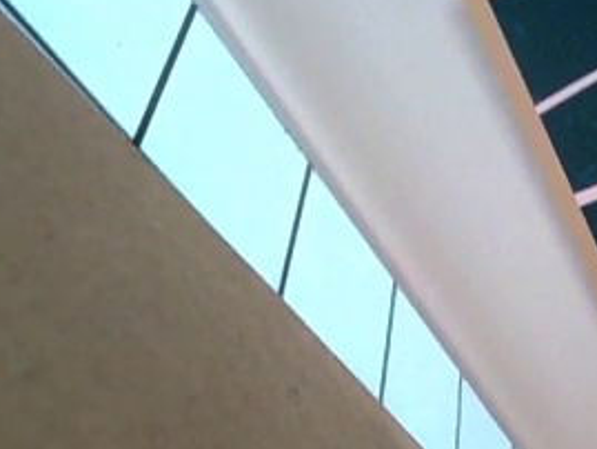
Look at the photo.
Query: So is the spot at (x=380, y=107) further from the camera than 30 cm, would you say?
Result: Yep
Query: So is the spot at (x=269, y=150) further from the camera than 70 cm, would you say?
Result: Nope
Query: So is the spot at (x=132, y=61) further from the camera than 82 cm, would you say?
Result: Nope
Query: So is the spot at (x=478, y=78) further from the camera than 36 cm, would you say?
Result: Yep
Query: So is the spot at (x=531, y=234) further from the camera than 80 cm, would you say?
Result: Nope
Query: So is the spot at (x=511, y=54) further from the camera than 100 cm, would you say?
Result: Nope
